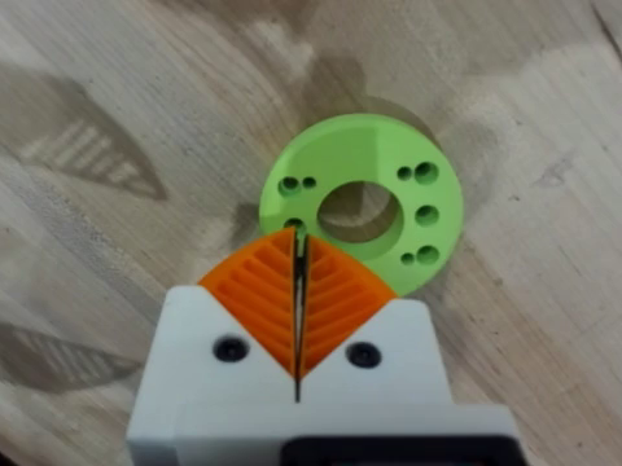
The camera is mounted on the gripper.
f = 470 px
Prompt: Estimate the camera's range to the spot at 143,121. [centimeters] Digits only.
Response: 20.7

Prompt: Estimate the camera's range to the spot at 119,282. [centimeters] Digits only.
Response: 23.9

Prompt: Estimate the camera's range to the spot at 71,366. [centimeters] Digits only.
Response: 26.1

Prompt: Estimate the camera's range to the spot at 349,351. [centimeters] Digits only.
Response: 14.0

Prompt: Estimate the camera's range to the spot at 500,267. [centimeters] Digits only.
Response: 23.6

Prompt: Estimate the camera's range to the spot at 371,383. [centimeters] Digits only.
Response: 12.7

